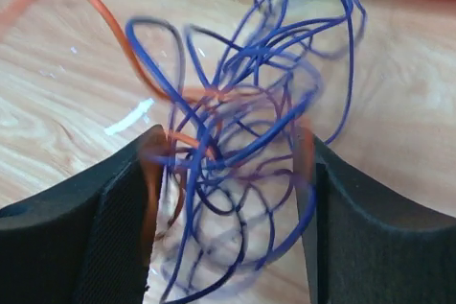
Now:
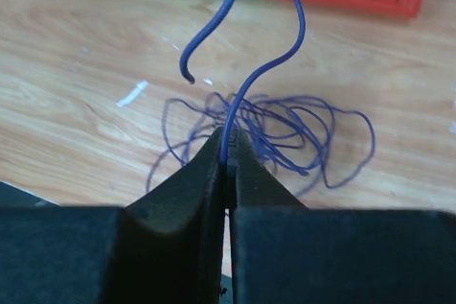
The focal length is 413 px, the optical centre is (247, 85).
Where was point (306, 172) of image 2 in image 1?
hidden
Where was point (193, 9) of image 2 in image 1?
[232, 0]
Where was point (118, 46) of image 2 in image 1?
[119, 48]
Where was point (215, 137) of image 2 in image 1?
on the gripper
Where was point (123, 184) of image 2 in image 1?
hidden
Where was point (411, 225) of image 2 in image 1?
on the gripper
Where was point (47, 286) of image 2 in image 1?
on the gripper
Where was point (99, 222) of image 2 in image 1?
on the gripper
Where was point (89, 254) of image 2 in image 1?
on the gripper
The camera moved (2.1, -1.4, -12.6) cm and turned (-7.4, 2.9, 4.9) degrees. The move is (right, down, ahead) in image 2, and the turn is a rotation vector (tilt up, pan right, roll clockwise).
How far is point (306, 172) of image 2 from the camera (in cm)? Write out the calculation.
In image 1: hidden, so can't triangulate
Depth ~ 30.4 cm
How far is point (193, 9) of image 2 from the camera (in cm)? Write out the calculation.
In image 1: (232, 0)
Lens distortion: small
Without the rotation = (232, 0) rotated by (7.4, -2.9, -4.9) degrees = (200, -55)
Shift in y = -55 - 9 = -64 px
Pixels from centre = -55 - 85 = -140 px
Depth = (focal length * move down - pixels from centre * move ahead) / shift = (413 * (-1.4) - (-140) * (-12.6)) / (-64) = (-578.2 - 1764) / (-64) = -2342.2 / (-64) = 36.6 cm
